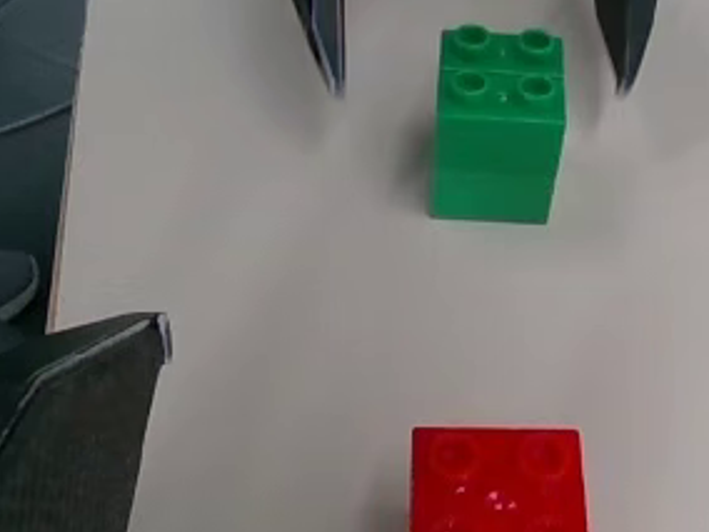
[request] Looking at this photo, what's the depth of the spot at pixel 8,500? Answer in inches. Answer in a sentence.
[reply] It's roughly 2.7 inches from the lens.
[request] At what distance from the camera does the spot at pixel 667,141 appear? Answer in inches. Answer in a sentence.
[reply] I'd estimate 10.5 inches.
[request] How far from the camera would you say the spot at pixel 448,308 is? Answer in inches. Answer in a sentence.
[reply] The spot at pixel 448,308 sits about 9.3 inches away.
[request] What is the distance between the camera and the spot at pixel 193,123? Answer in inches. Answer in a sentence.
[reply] The depth is 11.1 inches.
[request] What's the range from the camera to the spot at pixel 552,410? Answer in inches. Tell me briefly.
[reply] Approximately 8.5 inches.
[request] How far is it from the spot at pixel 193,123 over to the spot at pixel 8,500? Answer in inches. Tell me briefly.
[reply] Just about 8.7 inches.
